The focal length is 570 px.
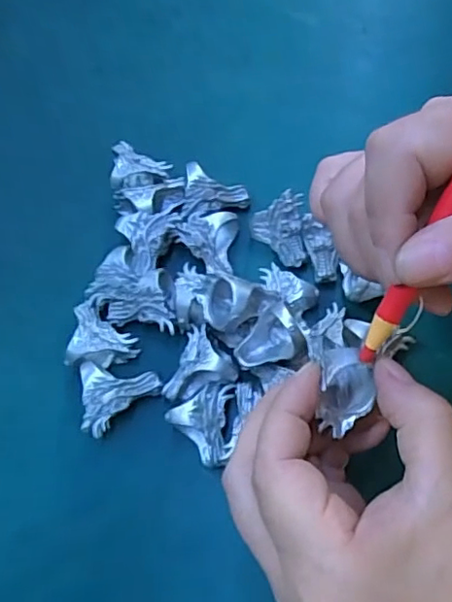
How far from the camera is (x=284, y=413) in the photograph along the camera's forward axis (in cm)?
19.2

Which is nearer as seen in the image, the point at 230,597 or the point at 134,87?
the point at 230,597

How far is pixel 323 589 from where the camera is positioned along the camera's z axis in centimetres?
16.2

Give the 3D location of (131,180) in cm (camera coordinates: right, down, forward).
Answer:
(-5.0, -6.9, 33.4)

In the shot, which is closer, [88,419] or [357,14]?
[88,419]

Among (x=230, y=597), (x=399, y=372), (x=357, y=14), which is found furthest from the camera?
(x=357, y=14)

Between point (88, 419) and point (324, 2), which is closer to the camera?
point (88, 419)

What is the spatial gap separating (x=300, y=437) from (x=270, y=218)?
14.6cm

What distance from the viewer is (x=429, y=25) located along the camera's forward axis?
36.5 centimetres

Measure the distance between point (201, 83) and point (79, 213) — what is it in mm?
117

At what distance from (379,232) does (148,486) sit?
0.597ft

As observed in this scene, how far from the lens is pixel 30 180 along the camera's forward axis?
1.205 ft

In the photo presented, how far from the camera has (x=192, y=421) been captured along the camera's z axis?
274 mm

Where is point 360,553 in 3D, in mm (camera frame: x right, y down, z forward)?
(40, 72, 163)

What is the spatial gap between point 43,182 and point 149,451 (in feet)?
0.582

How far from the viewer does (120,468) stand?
29.5 cm

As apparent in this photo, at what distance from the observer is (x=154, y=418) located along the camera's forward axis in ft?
0.984

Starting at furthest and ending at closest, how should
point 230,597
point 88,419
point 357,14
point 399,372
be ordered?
1. point 357,14
2. point 88,419
3. point 230,597
4. point 399,372

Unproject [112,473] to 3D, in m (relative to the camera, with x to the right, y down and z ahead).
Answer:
(-0.050, 0.082, 0.295)

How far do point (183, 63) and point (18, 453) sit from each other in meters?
0.257

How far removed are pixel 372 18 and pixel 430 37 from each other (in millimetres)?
43

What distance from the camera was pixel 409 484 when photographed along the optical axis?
7.05 inches

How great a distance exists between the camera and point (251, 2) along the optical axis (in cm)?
39.5
